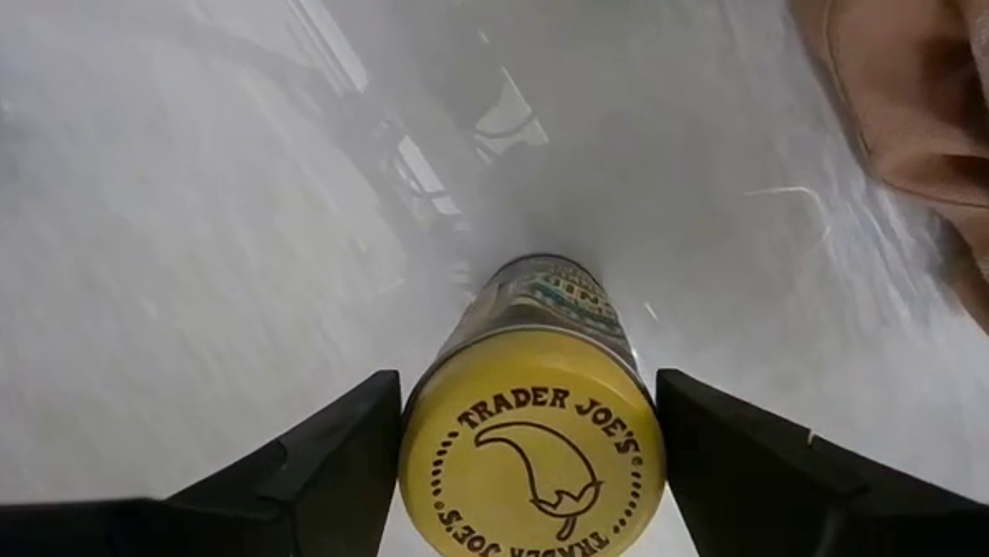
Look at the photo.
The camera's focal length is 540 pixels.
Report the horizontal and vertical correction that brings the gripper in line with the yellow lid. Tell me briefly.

Move 0.2 cm to the left and 0.4 cm down.

